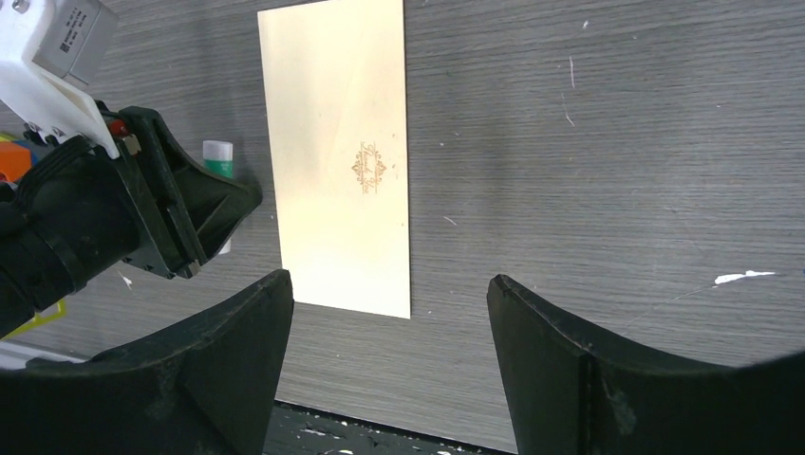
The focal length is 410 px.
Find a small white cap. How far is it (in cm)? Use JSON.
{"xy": [216, 149], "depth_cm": 28.6}
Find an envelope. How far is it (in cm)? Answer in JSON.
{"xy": [330, 42], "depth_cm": 27.4}
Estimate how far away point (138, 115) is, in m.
0.209
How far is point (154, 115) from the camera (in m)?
0.213
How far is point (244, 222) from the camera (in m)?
0.337
